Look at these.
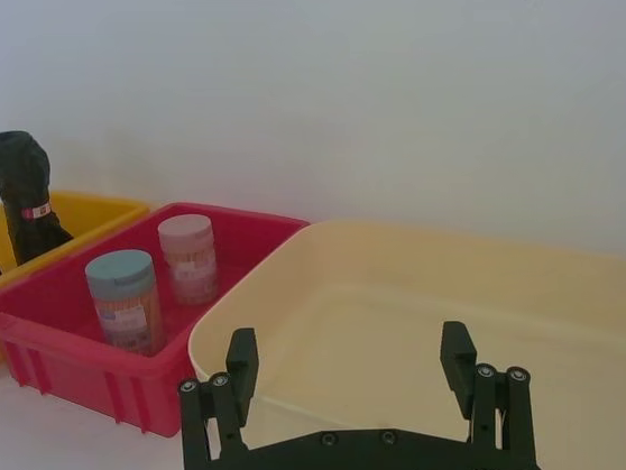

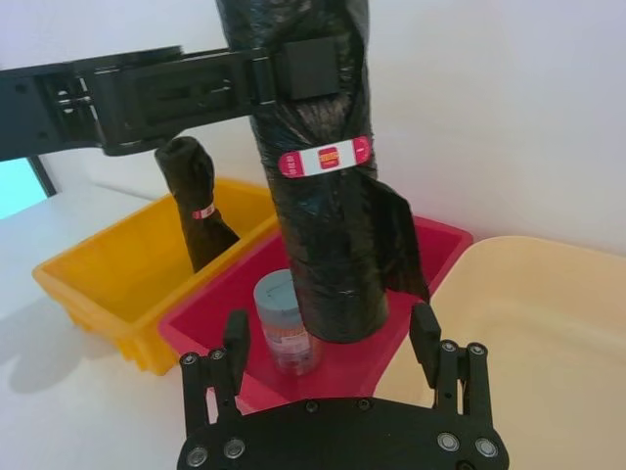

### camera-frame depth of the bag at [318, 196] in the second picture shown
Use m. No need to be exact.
0.15

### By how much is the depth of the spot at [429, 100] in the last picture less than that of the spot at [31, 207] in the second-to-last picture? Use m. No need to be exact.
0.09

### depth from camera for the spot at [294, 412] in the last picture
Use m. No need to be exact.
0.11

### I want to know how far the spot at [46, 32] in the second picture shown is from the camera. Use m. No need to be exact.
0.60

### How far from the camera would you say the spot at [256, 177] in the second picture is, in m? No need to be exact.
0.51

